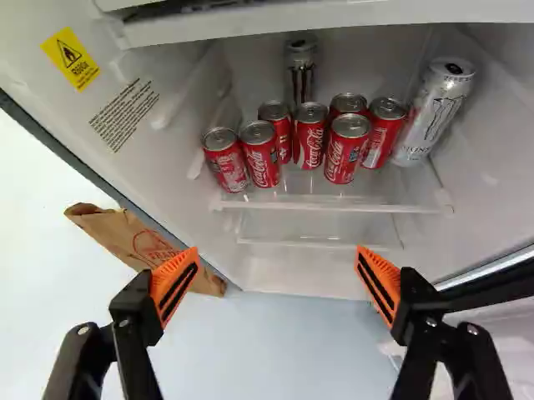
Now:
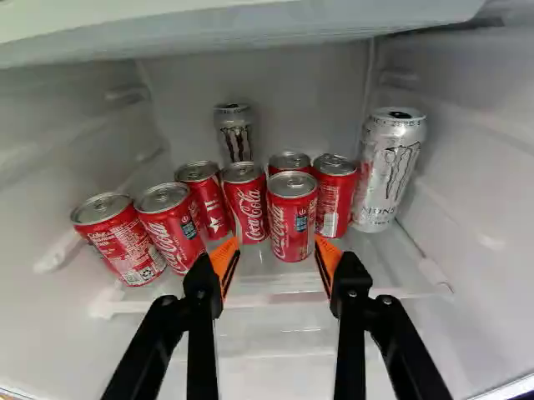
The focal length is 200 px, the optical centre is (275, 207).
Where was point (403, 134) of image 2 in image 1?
[451, 88]
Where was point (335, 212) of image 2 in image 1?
[378, 148]
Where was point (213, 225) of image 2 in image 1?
[282, 153]
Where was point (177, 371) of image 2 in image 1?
[243, 252]
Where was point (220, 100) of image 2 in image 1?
[285, 31]
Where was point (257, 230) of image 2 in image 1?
[315, 159]
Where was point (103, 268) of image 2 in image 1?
[213, 178]
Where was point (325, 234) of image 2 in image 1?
[366, 165]
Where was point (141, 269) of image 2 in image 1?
[239, 181]
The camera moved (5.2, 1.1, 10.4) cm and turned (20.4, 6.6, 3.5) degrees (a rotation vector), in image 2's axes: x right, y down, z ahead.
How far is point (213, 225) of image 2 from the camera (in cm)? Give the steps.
In image 1: (282, 153)
Lens distortion: small
Corrected for the turn = (282, 153) rotated by (-20.4, -6.6, -3.5) degrees = (258, 226)
Disparity in x = 258 - 213 = 45 px
Pixels from centre = 258 - 275 = -17 px
Depth = (focal length * move right - pixels from centre * move ahead) / disparity = (200 * 5.2 - (-17) * 10.4) / 45 = (1040 - (-176.8)) / 45 = 1216.8 / 45 = 27.0 cm
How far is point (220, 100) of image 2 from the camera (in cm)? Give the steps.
In image 1: (285, 31)
Lens distortion: small
Corrected for the turn = (285, 31) rotated by (-20.4, -6.6, -3.5) degrees = (255, 131)
Disparity in x = 255 - 220 = 35 px
Pixels from centre = 255 - 275 = -20 px
Depth = (focal length * move right - pixels from centre * move ahead) / disparity = (200 * 5.2 - (-20) * 10.4) / 35 = (1040 - (-208)) / 35 = 1248 / 35 = 35.7 cm
